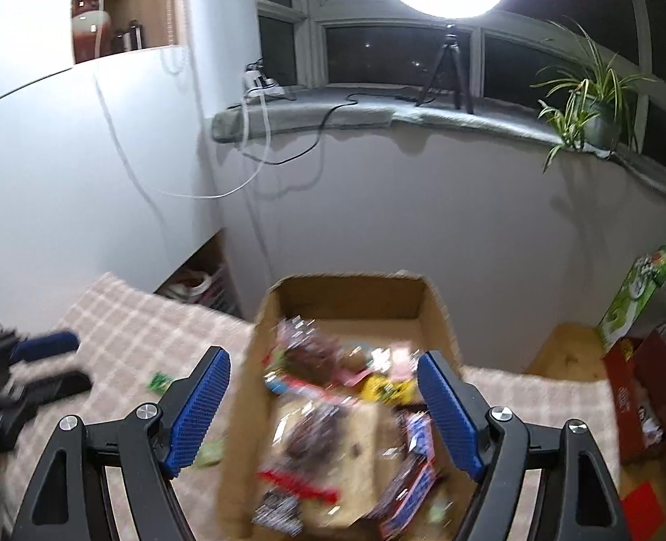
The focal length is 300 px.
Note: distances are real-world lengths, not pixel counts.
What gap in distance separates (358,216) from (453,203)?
20.6cm

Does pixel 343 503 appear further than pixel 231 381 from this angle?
No

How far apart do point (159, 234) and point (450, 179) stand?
0.620m

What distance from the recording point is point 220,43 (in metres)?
0.555

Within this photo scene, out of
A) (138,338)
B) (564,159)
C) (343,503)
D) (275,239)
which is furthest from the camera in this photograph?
(275,239)

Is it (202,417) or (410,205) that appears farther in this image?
(410,205)

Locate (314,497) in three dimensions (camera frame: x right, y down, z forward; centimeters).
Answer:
(-1.0, 14.2, 14.5)

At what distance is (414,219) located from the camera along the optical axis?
59.8 centimetres

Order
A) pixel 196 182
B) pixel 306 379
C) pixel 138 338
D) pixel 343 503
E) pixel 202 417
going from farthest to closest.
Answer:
pixel 196 182 > pixel 138 338 > pixel 306 379 > pixel 343 503 > pixel 202 417

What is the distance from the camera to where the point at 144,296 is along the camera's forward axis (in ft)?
1.235

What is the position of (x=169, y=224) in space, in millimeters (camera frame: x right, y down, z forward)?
(-372, -107, 595)

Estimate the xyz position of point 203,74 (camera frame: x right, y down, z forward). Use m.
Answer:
(-0.306, -0.475, 0.545)

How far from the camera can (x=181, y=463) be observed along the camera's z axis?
5.9cm

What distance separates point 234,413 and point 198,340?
15.9 centimetres

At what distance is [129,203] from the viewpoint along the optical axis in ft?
1.559

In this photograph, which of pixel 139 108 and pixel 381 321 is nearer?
pixel 381 321

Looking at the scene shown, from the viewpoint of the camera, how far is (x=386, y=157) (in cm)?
54.0

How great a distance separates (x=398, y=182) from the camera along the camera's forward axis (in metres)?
0.563

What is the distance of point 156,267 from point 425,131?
627 mm

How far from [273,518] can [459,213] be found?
579 millimetres

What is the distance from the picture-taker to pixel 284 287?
30.7 cm

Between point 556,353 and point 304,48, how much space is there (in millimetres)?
1411

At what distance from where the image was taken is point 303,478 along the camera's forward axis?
152mm
